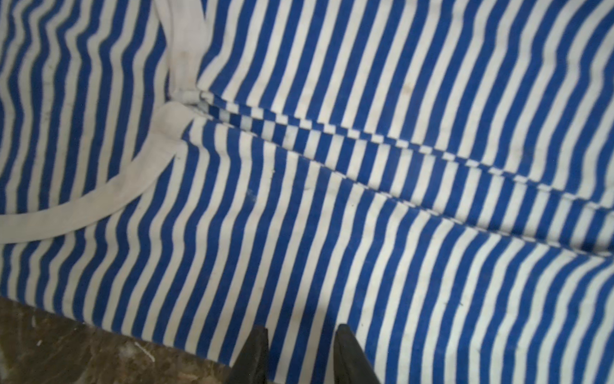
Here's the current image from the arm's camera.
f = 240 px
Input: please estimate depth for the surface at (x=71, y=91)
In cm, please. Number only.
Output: 10.4
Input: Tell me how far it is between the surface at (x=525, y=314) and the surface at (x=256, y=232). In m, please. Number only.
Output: 0.117
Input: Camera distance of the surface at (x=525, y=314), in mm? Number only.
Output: 102
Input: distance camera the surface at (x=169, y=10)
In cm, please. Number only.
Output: 10.0
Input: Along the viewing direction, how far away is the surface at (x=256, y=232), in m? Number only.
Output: 0.104
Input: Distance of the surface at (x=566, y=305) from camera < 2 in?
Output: No
